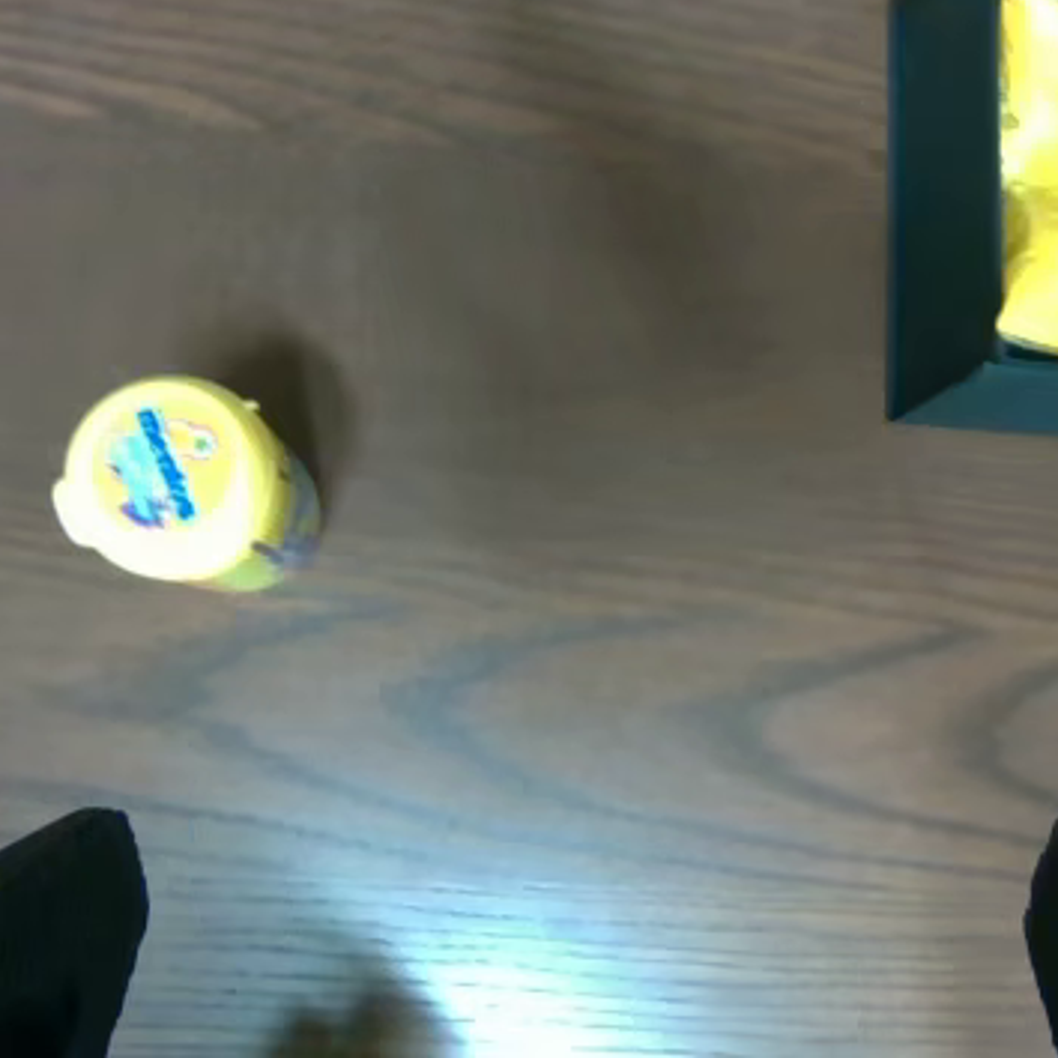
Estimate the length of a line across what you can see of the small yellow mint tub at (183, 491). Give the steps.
True size ~ 5.4 cm
Edges: (163, 577), (229, 392)
Size in the image = sqrt((229 - 163)**2 + (577 - 392)**2) = 196 px
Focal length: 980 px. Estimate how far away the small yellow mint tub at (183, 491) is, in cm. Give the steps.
Depth = focal length * true size / size in the image = 980 * 5.4 / 196 = 27.0 cm
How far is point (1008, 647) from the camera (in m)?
0.367
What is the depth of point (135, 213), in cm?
36.4
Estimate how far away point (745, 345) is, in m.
0.376
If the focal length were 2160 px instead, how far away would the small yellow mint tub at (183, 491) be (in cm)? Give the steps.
Depth = focal length * true size / size in the image = 2160 * 5.4 / 196 = 59.5 cm
